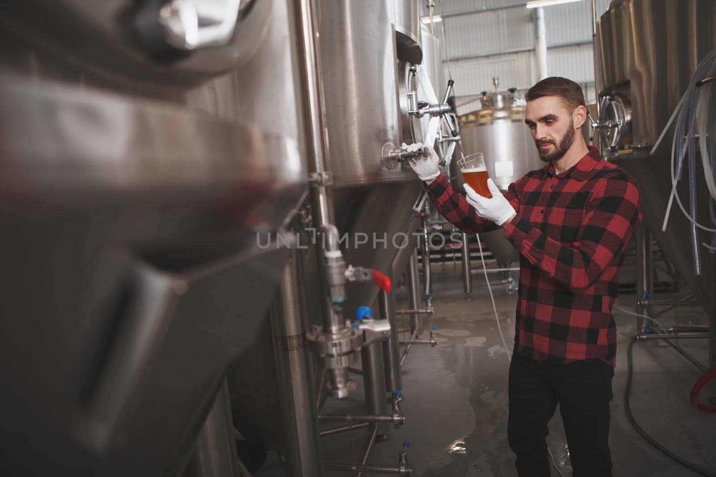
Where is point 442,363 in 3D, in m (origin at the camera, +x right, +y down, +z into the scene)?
(0.52, 0.77, 2.93)

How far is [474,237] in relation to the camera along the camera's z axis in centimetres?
535

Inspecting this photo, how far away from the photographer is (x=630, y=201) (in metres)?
1.18

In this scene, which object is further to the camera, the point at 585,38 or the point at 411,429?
the point at 585,38

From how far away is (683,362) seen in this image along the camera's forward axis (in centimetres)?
265

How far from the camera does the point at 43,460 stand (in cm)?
32

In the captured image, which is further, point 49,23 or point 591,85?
point 591,85

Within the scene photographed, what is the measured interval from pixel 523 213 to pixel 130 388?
1253mm

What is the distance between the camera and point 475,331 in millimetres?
3521

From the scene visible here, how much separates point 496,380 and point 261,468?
52.9 inches

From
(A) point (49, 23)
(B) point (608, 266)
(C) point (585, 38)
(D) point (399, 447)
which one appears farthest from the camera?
(C) point (585, 38)

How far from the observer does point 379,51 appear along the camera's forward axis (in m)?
1.28

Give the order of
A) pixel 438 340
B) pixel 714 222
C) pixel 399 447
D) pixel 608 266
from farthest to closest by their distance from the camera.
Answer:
pixel 438 340 > pixel 399 447 > pixel 714 222 > pixel 608 266

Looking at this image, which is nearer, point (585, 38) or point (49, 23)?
point (49, 23)

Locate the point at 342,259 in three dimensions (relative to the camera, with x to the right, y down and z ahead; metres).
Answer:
(-0.02, 0.03, 0.67)

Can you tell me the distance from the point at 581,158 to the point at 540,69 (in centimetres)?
751

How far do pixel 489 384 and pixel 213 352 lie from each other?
237 cm

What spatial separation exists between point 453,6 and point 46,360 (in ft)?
29.8

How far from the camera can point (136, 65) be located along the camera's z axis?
0.36 meters

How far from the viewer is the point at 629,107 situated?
212 centimetres

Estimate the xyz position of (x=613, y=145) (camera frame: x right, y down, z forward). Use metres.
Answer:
(1.17, -0.43, 2.17)

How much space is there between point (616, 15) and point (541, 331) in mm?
1596

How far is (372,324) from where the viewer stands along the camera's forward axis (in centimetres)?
75
